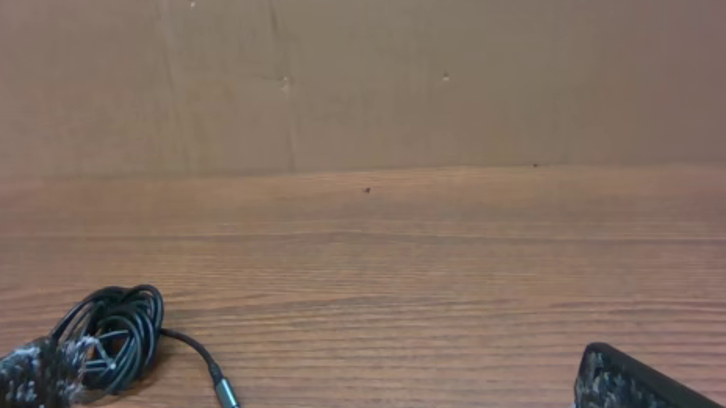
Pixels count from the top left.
For the log: distance between pixel (509, 121) and pixel (722, 161)?
[A] 0.129 m
[B] 0.235 m
=> B
I'd like the distance from the camera to pixel (243, 63).
[A] 0.955 m
[B] 0.600 m
=> B
If I drew a straight line from pixel (656, 380) to pixel (243, 63), how long would it be?
[A] 0.838 m
[B] 0.587 m
=> B
does the camera sit more than 0.3 m from pixel (247, 230)
[A] Yes
[B] No
=> A
Tell me the distance from the viewpoint to pixel (208, 57).
[A] 0.602 m
[B] 0.209 m
[C] 1.021 m
[D] 0.355 m
=> A
please estimate depth for pixel (593, 13)
[A] 0.311 m
[B] 0.533 m
=> B
